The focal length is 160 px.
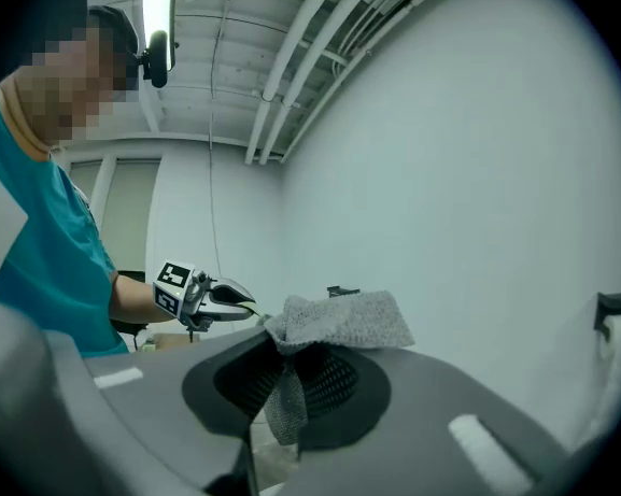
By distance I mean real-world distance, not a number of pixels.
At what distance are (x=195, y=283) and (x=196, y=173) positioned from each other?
6.305ft

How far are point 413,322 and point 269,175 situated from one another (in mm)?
2076

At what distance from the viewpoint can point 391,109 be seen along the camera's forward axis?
63.6 cm

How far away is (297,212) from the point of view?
1.58 meters

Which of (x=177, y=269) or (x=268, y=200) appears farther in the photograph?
(x=268, y=200)

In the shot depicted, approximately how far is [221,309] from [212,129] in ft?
7.21

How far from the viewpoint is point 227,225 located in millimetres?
1657

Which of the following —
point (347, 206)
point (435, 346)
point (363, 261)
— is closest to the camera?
point (435, 346)

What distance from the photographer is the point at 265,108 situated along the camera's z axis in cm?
105.7

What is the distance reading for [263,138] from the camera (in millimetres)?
1754

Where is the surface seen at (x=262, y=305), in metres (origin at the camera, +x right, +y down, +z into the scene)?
(-0.540, 0.648, 1.720)

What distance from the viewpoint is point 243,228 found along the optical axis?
5.695ft

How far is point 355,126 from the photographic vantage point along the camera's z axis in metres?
0.87

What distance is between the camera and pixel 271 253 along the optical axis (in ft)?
6.05

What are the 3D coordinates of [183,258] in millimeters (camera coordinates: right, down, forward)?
(-1322, 119, 1405)

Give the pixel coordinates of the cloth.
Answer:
[348, 317]

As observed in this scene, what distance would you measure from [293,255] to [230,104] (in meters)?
1.78

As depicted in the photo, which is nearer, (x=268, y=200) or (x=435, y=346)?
(x=435, y=346)
